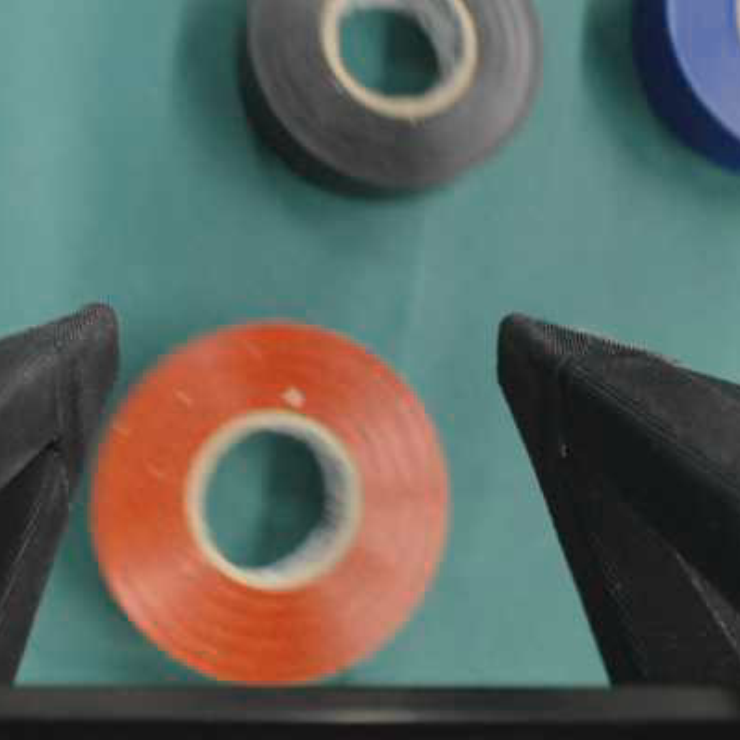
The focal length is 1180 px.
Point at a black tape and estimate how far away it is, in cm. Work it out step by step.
Location: (340, 141)
Opposite edges: (247, 46), (540, 46)
Apparent span = 540 - 247 = 293 px
Real span: about 6.9 cm
Distance from the camera = focal length * real span / apparent span = 1180 * 6.9 / 293 = 27.8 cm
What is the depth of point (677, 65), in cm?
28.2
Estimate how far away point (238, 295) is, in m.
0.266
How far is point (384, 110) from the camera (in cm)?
26.3
